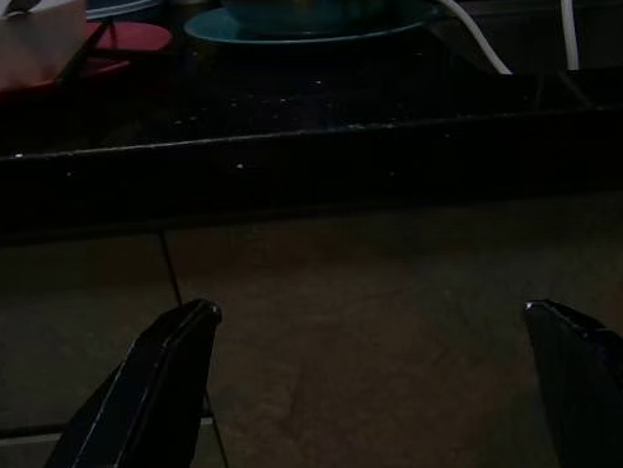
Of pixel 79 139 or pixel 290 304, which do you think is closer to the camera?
pixel 79 139

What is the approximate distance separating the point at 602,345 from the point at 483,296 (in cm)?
30.8

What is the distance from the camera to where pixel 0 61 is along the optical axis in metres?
0.323

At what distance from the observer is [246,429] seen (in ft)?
1.469

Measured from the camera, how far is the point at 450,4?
2.220ft

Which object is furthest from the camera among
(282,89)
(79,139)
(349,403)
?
(349,403)

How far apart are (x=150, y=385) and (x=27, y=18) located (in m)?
0.321

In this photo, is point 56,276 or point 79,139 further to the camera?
point 56,276

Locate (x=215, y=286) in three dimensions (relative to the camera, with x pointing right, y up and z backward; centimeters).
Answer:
(-6.5, -3.6, -35.7)

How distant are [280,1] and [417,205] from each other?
185 millimetres

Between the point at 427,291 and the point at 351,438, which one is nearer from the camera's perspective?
the point at 427,291

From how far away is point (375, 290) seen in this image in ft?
1.206

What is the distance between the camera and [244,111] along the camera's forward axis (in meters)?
0.309

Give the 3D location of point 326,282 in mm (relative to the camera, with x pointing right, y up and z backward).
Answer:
(10, -34, -361)

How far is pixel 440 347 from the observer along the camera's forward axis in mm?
406

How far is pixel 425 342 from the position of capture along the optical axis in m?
0.402

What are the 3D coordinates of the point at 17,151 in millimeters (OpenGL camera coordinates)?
(-153, 43, -279)

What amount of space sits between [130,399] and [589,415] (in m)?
0.071

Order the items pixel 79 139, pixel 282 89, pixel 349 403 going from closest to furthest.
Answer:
pixel 79 139
pixel 282 89
pixel 349 403

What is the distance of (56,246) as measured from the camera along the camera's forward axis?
330mm

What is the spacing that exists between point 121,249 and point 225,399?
6.41 inches

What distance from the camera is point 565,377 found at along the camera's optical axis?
90mm

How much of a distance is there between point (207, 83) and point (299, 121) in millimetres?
105
